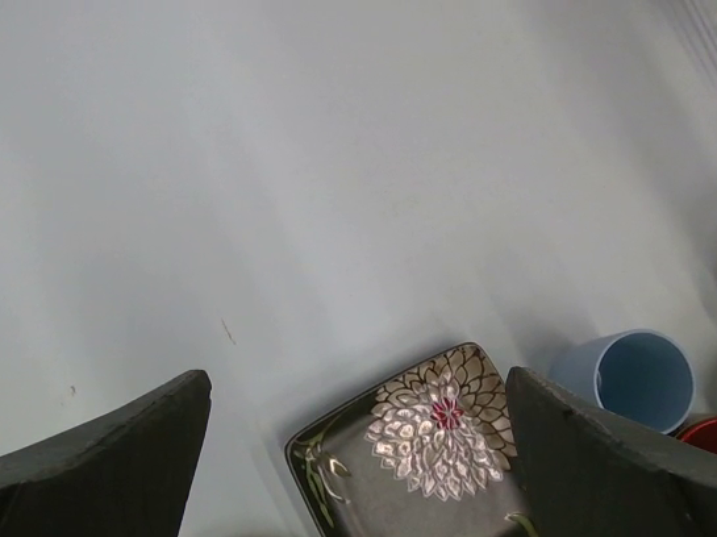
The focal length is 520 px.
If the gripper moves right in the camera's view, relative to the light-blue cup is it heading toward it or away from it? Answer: toward it
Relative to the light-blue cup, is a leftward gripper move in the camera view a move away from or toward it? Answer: away from
